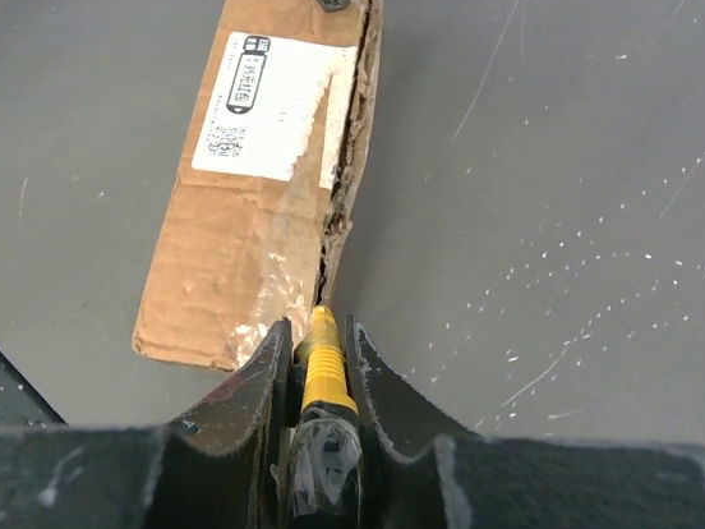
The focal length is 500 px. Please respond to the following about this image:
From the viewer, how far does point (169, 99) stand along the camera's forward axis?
0.315 metres

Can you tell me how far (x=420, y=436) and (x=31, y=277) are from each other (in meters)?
0.290

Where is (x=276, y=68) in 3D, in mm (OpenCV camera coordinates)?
(-32, -83, 210)

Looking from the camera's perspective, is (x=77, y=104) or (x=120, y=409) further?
(x=77, y=104)

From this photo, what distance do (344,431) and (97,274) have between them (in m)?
0.243

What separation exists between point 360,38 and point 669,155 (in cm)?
20.0

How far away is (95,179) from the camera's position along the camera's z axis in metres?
0.300

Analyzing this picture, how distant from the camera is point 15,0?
0.342 metres

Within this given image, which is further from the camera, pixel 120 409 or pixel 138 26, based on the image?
pixel 138 26

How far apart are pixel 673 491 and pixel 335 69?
203 mm

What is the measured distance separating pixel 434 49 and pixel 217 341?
0.775ft

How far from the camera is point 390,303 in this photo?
0.274m

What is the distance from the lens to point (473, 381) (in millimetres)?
261

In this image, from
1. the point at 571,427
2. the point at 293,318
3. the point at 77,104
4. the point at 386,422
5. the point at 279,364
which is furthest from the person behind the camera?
the point at 77,104

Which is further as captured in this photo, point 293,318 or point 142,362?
point 142,362

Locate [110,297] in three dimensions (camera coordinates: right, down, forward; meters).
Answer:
(-0.138, 0.019, 0.279)

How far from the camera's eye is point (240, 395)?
0.089 meters

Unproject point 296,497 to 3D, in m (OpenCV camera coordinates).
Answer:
(-0.009, 0.039, 0.082)

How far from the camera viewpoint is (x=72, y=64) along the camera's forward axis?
1.066 feet

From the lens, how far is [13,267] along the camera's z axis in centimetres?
28.5

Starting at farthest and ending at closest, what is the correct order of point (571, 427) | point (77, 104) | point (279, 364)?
point (77, 104) > point (571, 427) > point (279, 364)

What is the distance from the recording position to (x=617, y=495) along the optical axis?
0.105 feet

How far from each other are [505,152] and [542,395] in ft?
0.455
